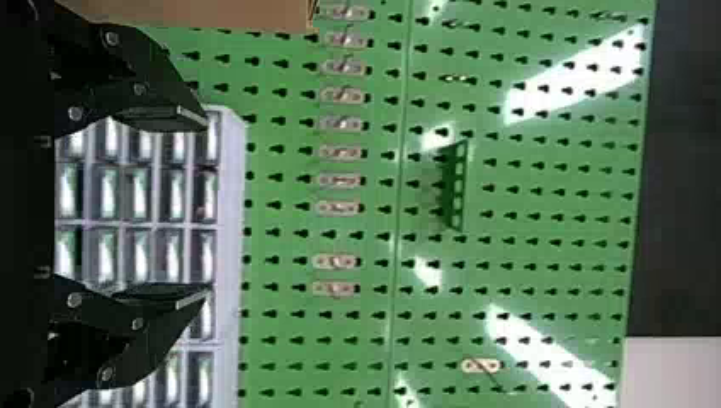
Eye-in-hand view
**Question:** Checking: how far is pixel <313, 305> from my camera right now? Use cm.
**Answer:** 70.5 cm.

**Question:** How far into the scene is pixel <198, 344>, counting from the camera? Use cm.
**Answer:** I'd estimate 52.2 cm.

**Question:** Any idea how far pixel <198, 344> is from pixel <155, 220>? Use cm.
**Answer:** Straight line: 18.7 cm.

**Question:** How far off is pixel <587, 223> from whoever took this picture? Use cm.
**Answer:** Roughly 75.9 cm.

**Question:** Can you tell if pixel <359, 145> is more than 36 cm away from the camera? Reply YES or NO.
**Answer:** YES

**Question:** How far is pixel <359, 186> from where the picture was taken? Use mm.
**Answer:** Pixel <359, 186> sits about 701 mm away.

